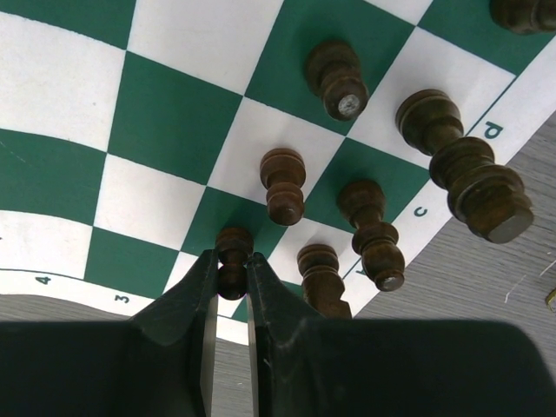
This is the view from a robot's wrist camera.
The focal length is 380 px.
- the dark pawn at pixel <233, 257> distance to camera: 0.141 m
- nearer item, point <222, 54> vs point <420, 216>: Point <222, 54>
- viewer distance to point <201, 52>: 0.108 m
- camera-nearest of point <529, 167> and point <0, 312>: Point <529, 167>
